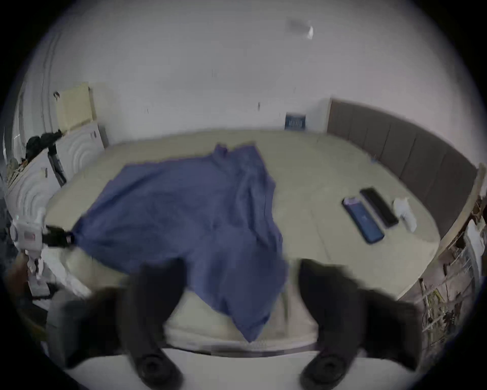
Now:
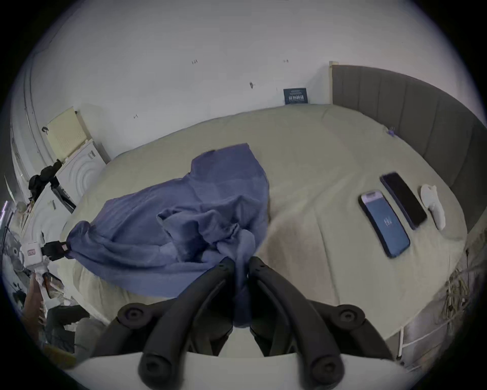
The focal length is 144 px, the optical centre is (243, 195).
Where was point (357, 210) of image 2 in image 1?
[340, 208]
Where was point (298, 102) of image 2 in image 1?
[296, 127]
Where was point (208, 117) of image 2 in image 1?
[213, 126]
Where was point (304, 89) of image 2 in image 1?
[304, 116]
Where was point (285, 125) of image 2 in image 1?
[285, 143]
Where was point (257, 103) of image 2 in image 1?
[260, 122]
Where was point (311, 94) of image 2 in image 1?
[309, 121]
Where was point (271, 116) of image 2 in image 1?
[272, 134]
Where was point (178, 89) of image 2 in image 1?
[192, 93]
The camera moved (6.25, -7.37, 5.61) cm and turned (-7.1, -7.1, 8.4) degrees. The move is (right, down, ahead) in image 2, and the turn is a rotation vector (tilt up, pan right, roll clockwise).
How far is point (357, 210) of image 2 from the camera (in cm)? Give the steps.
In image 1: (340, 208)
Lens distortion: too large to triangulate
Estimated depth ≈ 22.8 cm
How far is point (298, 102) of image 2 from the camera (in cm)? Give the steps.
In image 1: (296, 127)
Lens distortion: too large to triangulate
Estimated depth ≈ 87.8 cm
